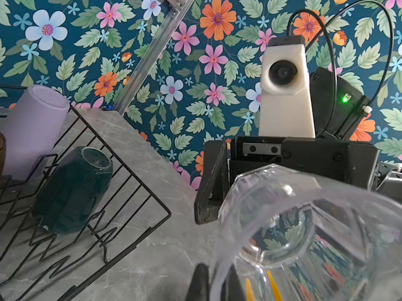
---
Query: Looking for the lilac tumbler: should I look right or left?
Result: left
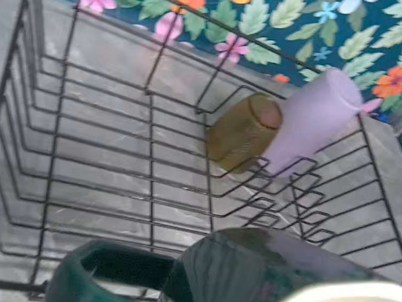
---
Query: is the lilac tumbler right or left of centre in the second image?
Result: right
